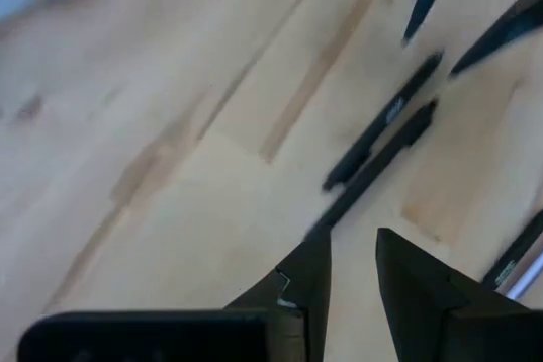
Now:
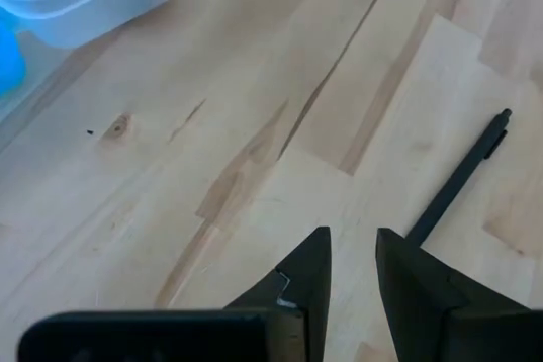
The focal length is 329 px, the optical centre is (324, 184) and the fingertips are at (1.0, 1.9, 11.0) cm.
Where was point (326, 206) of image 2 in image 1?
[242, 191]
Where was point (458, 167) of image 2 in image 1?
[377, 156]
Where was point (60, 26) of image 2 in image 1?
out of view
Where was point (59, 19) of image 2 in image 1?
out of view
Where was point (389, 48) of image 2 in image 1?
[321, 36]
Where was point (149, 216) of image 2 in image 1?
[58, 199]
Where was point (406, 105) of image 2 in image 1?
[331, 93]
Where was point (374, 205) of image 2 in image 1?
[289, 190]
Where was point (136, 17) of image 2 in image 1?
out of view
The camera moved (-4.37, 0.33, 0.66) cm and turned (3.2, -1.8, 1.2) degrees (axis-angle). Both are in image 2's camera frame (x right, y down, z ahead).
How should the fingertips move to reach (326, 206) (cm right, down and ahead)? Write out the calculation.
In image 1: (242, 191)
Lens distortion: small
Corrected for the turn = (242, 191) rotated by (-3.2, 1.8, -1.2) degrees = (253, 211)
Parallax in x = 253 - 326 = -73 px
Pixels from centre = 253 - 324 = -71 px
Depth = (focal length * move right - pixels from centre * move ahead) / parallax = (329 * (-4.37) - (-71) * 0.66) / (-73) = (-1437.73 - (-46.86)) / (-73) = -1390.87 / (-73) = 19.1 cm
Right of the camera = (x - centre x) * depth / focal length = (326 - 324) * 19.1 / 329 = 0.1 cm
Down from the camera = (y - centre y) * depth / focal length = (206 - 184) * 19.1 / 329 = 1.3 cm
From the fingertips = (right, down, depth) - fingertips = (0.1, 1.3, 19.1) - (1.0, 1.9, 11.0) = (-0.9, -0.6, 8.1) cm
If I closed now, would that point be between the fingertips? no
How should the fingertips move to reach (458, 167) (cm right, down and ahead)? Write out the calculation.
In image 1: (377, 156)
Lens distortion: small
Corrected for the turn = (377, 156) rotated by (-3.2, 1.8, -1.2) degrees = (387, 173)
Parallax in x = 387 - 458 = -71 px
Pixels from centre = 387 - 324 = 63 px
Depth = (focal length * move right - pixels from centre * move ahead) / parallax = (329 * (-4.37) - 63 * 0.66) / (-71) = (-1437.73 - 41.58) / (-71) = -1479.31 / (-71) = 20.8 cm
Right of the camera = (x - centre x) * depth / focal length = (458 - 324) * 20.8 / 329 = 8.5 cm
Down from the camera = (y - centre y) * depth / focal length = (167 - 184) * 20.8 / 329 = -1.1 cm
From the fingertips = (right, down, depth) - fingertips = (8.5, -1.1, 20.8) - (1.0, 1.9, 11.0) = (7.5, -3.0, 9.8) cm
If I closed now, would that point be between the fingertips? no
